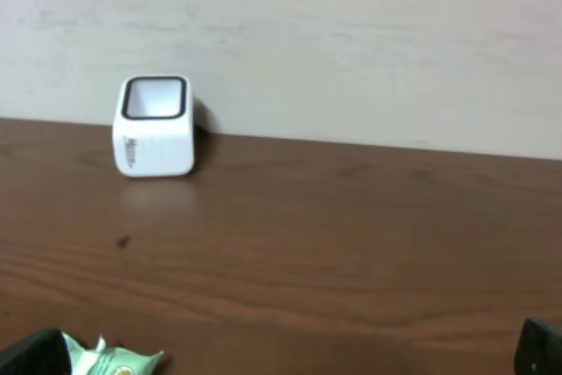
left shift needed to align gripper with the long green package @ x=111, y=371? Yes.
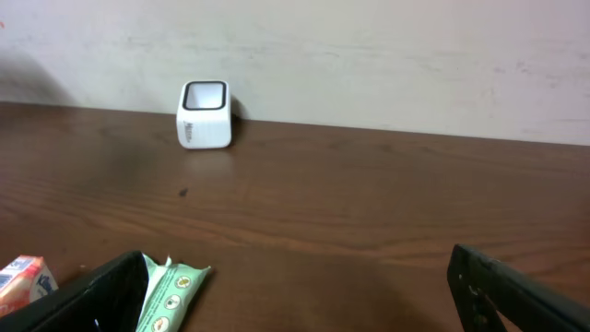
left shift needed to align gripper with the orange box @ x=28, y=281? Yes.
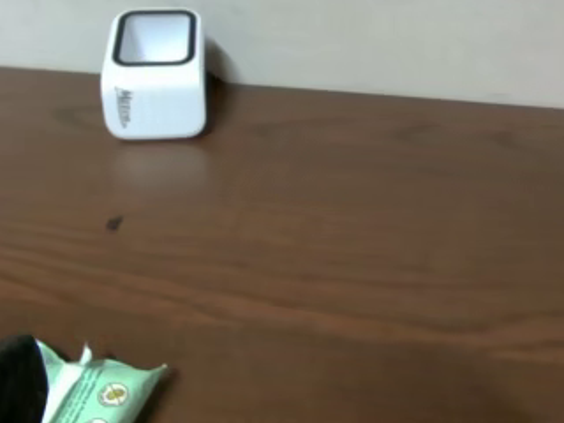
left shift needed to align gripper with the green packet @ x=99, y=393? Yes.
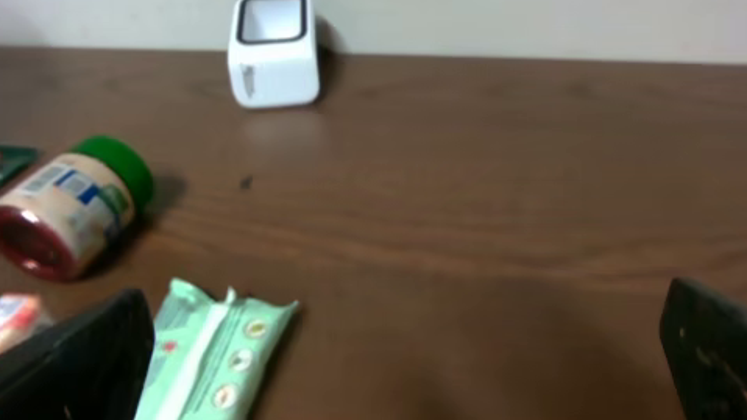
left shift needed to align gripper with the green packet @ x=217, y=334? Yes.
